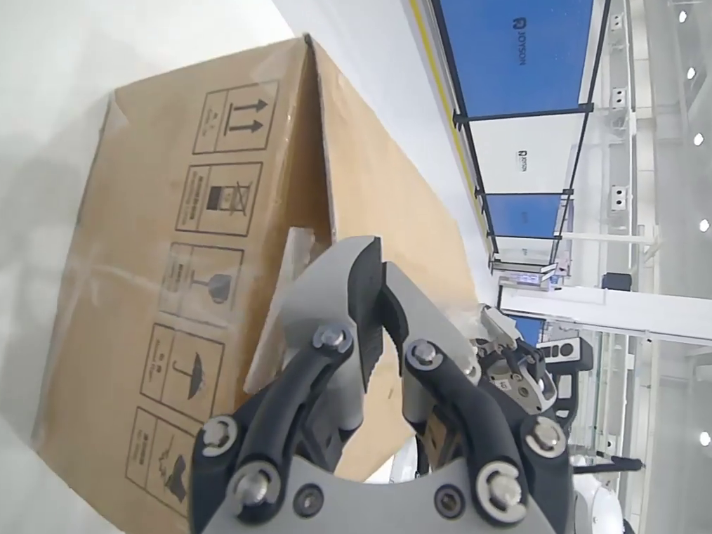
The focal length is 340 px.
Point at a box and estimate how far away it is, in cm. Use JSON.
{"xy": [217, 157], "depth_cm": 15.5}
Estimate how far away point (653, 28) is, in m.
4.89
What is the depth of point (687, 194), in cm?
475.7
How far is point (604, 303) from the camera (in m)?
4.96
